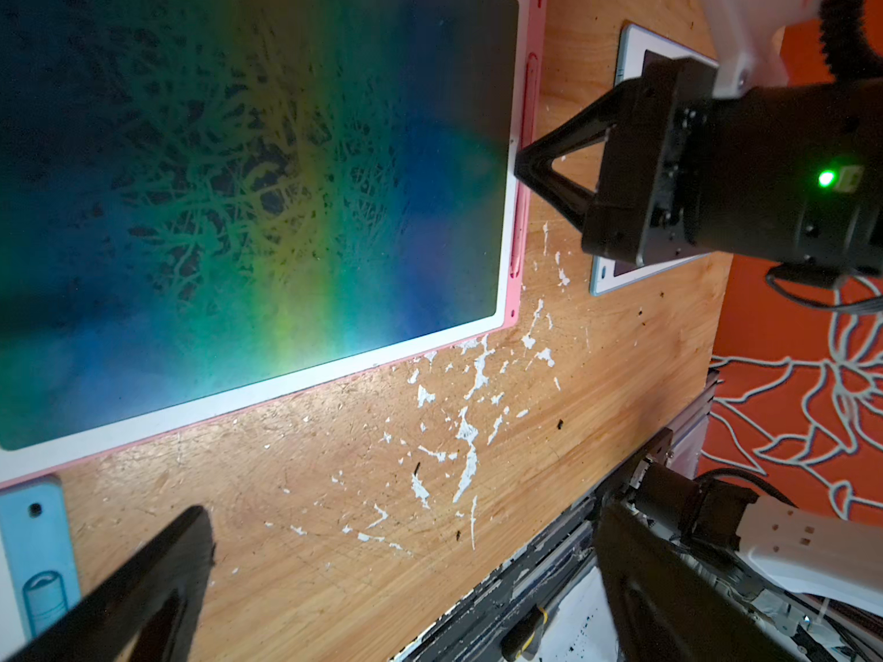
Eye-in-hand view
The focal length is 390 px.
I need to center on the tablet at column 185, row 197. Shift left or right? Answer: left
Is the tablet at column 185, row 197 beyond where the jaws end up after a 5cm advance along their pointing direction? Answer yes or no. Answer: yes
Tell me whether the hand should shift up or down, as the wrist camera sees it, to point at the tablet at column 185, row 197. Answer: up
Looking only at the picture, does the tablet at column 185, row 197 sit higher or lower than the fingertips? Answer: higher
